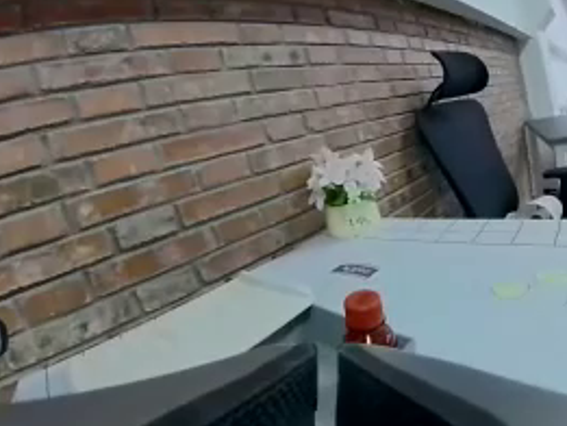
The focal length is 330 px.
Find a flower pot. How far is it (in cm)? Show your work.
Pixel: (350, 220)
Endpoints: (326, 226), (379, 213)
Apparent span = sqrt((379 - 326)**2 + (226 - 213)**2) = 55 px
Physical span ~ 12.3 cm
Depth = focal length * physical span / apparent span = 330 * 12.3 / 55 = 73.8 cm
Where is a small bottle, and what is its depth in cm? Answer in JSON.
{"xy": [366, 324], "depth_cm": 24.0}
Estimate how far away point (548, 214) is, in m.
1.052
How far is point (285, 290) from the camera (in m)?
0.371
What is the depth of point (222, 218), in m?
0.651
